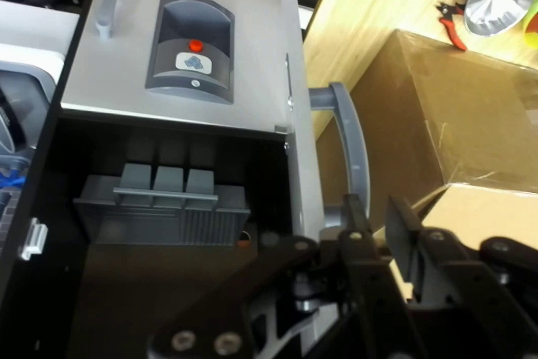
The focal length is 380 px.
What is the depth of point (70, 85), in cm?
43.4
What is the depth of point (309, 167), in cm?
19.5
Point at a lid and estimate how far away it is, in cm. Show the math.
Position in the image: (497, 6)
Edge pixels: (464, 13), (525, 13)
Size in pixels = 525 − 464 = 61 px
Physical size ≈ 9.8 cm
Distance from the camera = focal length × physical size ÷ size in pixels = 380 × 9.8 ÷ 61 = 61.0 cm
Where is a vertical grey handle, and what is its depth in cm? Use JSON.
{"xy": [105, 32], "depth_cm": 47.5}
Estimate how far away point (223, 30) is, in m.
0.56
